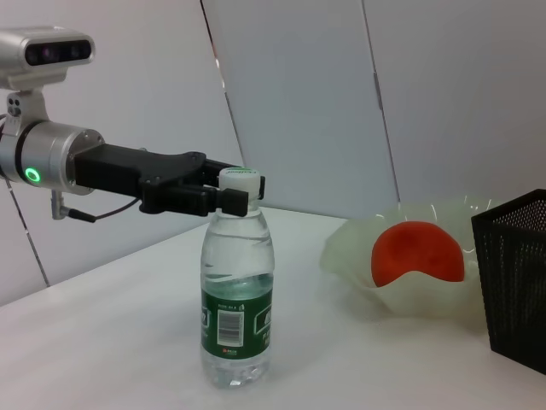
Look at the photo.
**What's the span of the bottle along its longest direction?
(A) 18 centimetres (B) 10 centimetres**
A

**Tell me if the bottle is wider than 9 centimetres.
(A) No (B) Yes**
A

**If I'm looking through this camera, how far away is the bottle?
(A) 68 centimetres (B) 13 centimetres (C) 23 centimetres (D) 40 centimetres**
D

